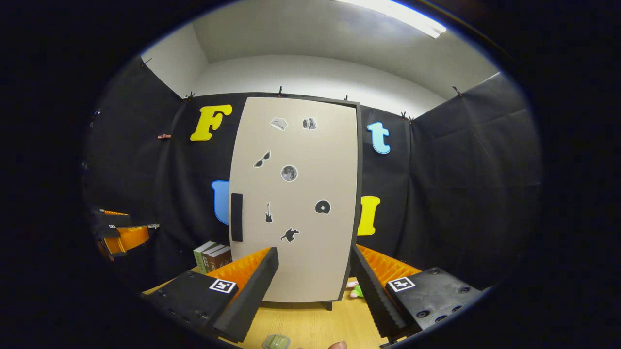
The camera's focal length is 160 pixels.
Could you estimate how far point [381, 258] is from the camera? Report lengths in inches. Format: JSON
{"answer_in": 4.1}

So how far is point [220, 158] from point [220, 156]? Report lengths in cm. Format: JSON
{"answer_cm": 1.6}

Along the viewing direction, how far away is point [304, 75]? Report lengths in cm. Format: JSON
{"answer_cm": 101.7}

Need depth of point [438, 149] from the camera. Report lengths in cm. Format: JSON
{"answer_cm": 69.3}

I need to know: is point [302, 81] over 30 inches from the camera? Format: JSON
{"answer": true}

